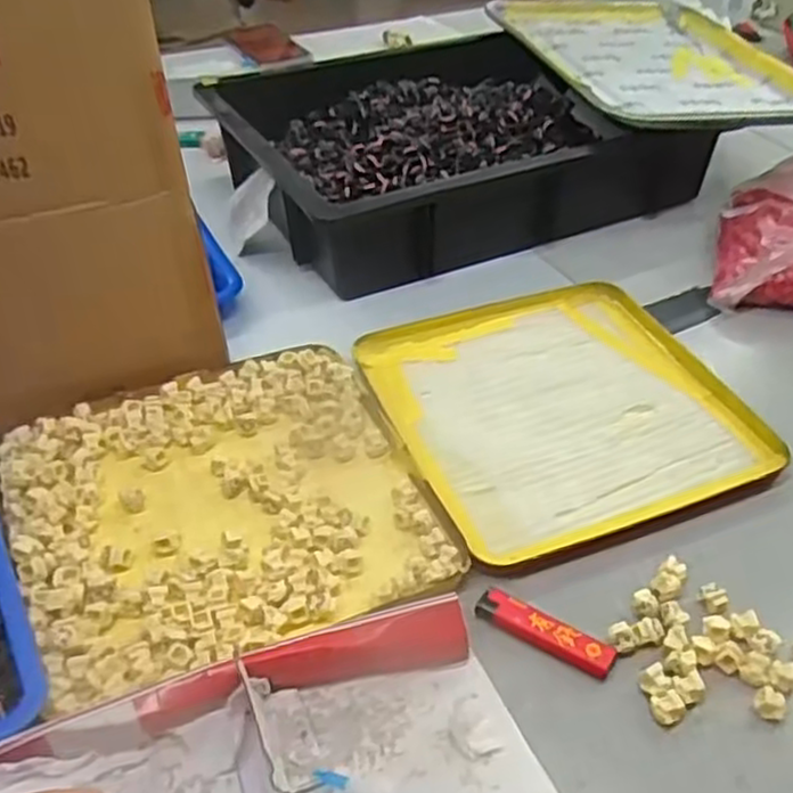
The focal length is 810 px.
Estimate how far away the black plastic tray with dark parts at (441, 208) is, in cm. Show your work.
Edge pixels: (268, 209), (719, 132)
Actual span ≈ 44.8 cm
Apparent span = √((719 - 268)² + (209 - 132)²) = 458 px
Depth = focal length · actual span / apparent span = 810 · 44.8 / 458 = 79.2 cm
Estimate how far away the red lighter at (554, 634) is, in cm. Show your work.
Edge pixels: (479, 598), (612, 667)
Actual span ≈ 8.2 cm
Apparent span = √((612 - 479)² + (667 - 598)²) = 150 px
Depth = focal length · actual span / apparent span = 810 · 8.2 / 150 = 44.3 cm
